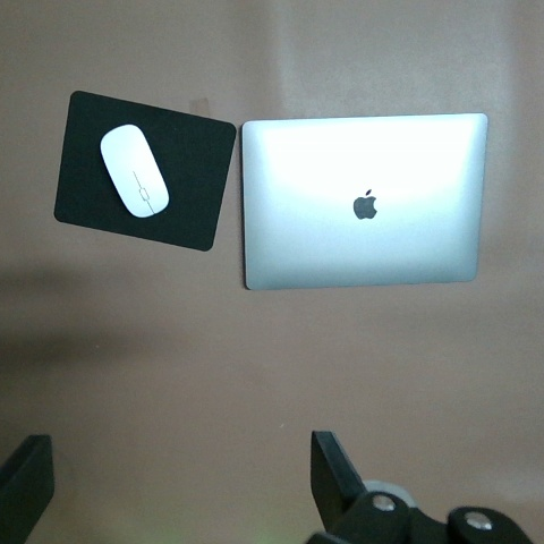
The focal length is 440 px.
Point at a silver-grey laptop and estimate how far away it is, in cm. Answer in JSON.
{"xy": [358, 201], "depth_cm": 54.9}
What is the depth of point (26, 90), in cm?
52.8
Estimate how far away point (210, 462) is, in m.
0.63
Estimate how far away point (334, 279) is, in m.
0.57
